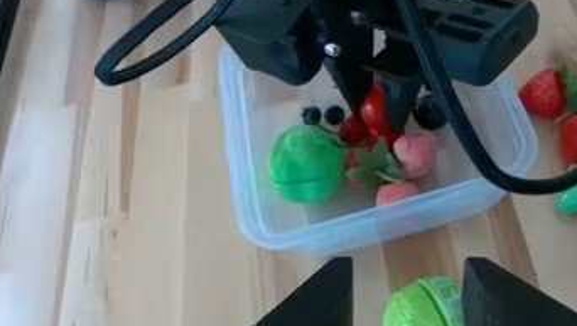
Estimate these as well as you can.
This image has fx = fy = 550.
Prompt: What depth does the camera see the green ball-shaped toy seen at (419, 325) at?
[1] 27.9 centimetres
[2] 58.8 centimetres
Response: [1] 27.9 centimetres

Prompt: Depth to pixel (280, 284), please.
[1] 10.3 centimetres
[2] 5.5 centimetres
[3] 19.3 centimetres
[4] 36.2 centimetres
Response: [4] 36.2 centimetres

Prompt: depth of pixel (252, 225)
[1] 30.7 centimetres
[2] 16.2 centimetres
Response: [1] 30.7 centimetres

